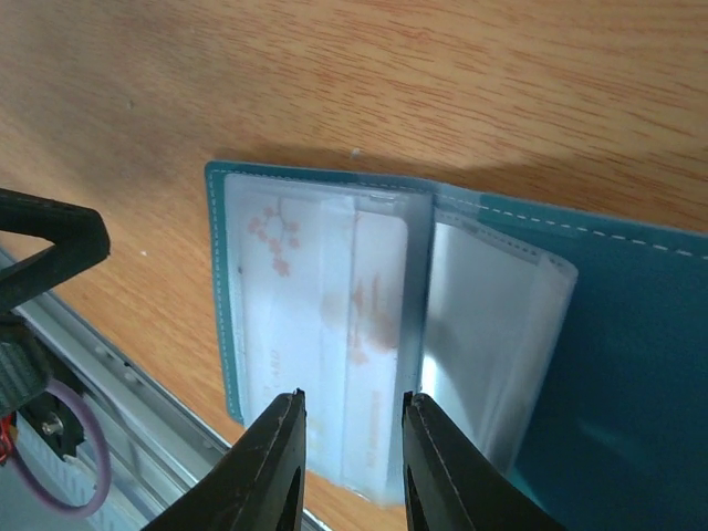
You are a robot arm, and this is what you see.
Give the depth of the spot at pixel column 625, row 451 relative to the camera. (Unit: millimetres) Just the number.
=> 98
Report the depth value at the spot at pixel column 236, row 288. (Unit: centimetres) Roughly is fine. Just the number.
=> 14
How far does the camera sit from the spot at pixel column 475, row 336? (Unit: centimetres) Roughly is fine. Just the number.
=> 10
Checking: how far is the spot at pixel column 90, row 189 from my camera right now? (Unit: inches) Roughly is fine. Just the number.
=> 8
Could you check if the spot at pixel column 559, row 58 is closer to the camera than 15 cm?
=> Yes
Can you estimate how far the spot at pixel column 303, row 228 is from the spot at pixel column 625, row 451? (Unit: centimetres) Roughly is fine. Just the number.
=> 9
